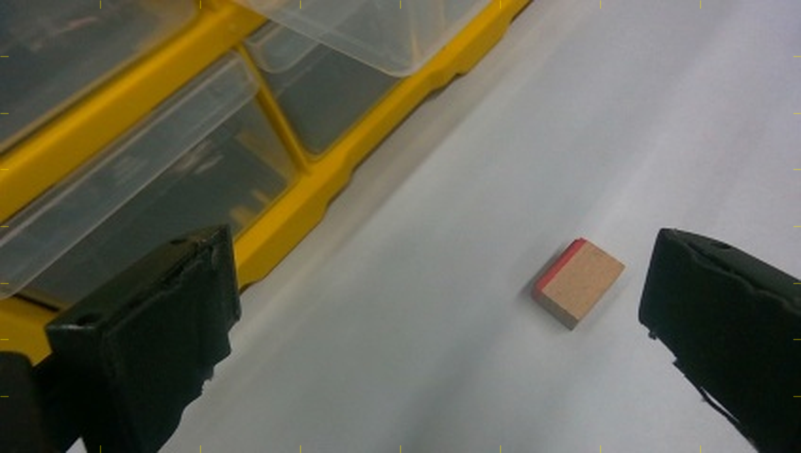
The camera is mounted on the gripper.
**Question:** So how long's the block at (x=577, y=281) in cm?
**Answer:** 3.7

